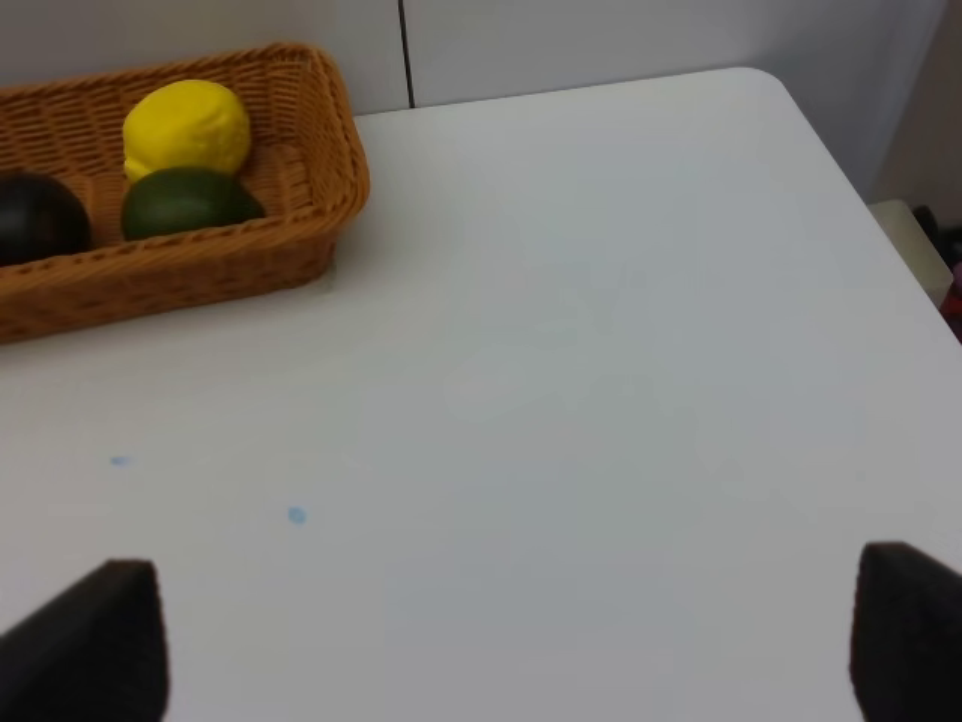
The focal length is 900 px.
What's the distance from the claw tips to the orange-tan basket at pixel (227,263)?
0.402m

